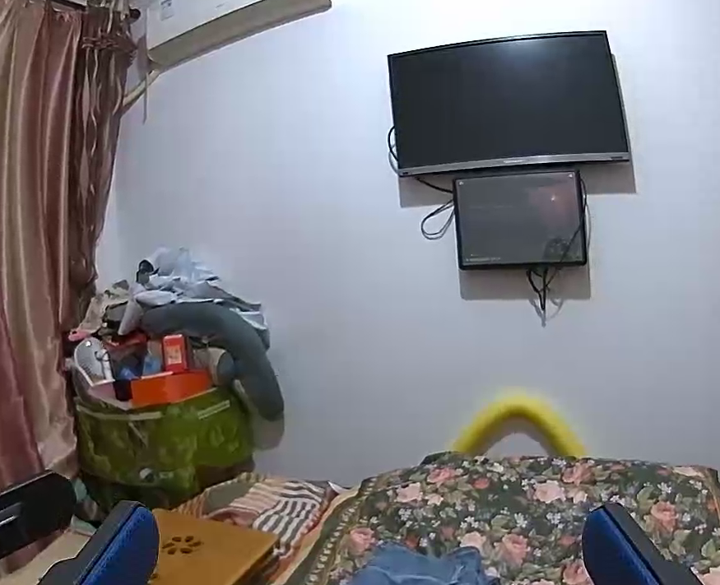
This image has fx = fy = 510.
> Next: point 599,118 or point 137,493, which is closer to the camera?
point 599,118
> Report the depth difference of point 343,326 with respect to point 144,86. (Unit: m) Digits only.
-0.27
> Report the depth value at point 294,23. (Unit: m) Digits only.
1.77
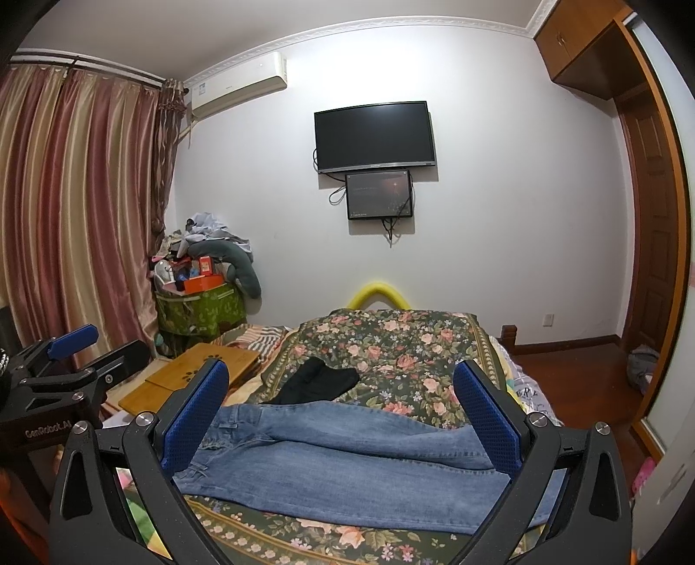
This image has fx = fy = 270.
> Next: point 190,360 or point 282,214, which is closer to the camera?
point 190,360
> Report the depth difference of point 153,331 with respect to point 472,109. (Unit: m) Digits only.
0.21
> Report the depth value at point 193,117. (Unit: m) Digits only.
1.69
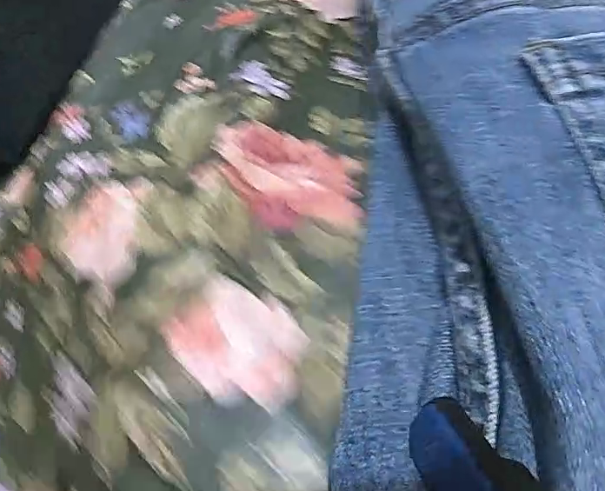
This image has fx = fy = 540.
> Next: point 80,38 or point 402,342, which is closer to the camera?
point 402,342
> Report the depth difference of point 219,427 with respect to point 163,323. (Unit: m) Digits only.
-0.02
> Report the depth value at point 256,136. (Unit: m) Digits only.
0.19
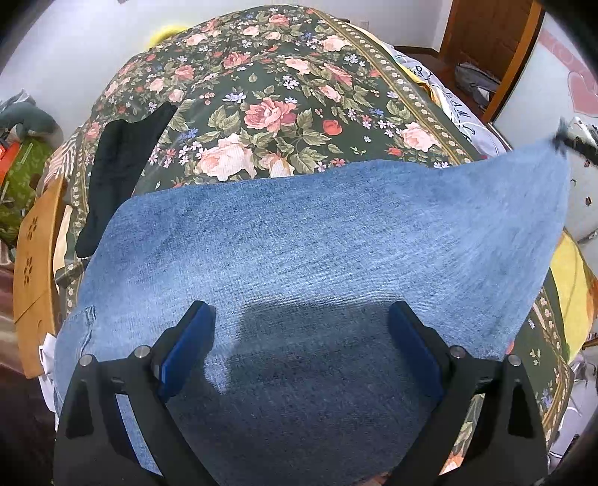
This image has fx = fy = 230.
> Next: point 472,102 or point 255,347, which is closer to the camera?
point 255,347
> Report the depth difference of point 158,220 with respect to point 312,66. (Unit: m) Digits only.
-0.12
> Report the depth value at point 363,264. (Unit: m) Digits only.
0.13
